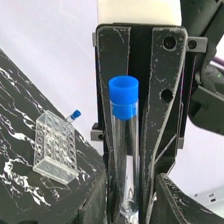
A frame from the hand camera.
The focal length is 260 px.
**Question:** The tube at pixel 125,151 sideways from the fingers: how far? Answer in a sentence.
**Answer:** The left-right offset of the tube at pixel 125,151 with respect to the end effector is 0.3 centimeters left.

